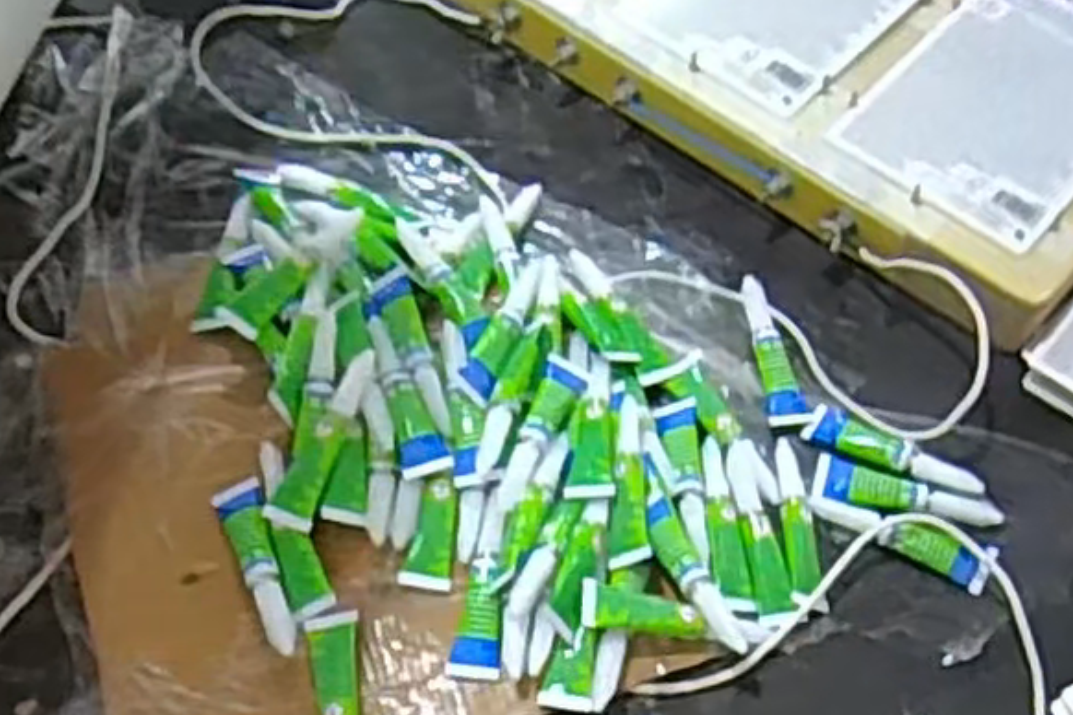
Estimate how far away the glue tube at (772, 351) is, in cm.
57.8
